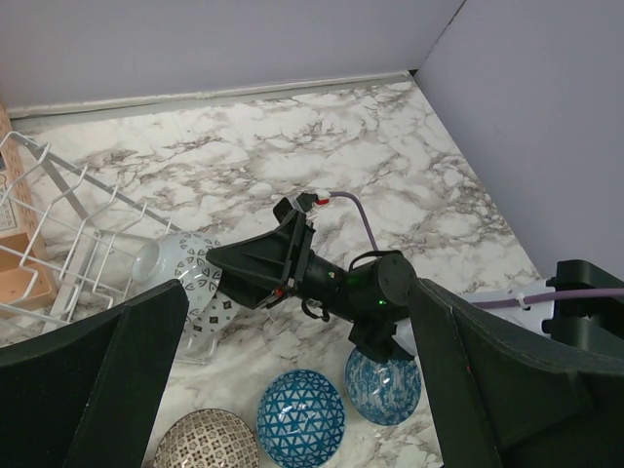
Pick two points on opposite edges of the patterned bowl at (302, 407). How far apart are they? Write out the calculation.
Physical size: about 10.9 cm
Edge pixels: (257, 418), (344, 418)
Apparent size = 344 - 257 = 87 px
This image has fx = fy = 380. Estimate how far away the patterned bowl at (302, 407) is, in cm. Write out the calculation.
Distance from the camera = focal length * physical size / apparent size = 380 * 10.9 / 87 = 47.6 cm
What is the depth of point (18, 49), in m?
0.506
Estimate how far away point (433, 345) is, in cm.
11.8
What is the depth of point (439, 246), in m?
0.738
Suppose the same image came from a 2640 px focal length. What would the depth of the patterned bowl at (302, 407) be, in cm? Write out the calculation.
Distance from the camera = focal length * physical size / apparent size = 2640 * 10.9 / 87 = 330.8 cm
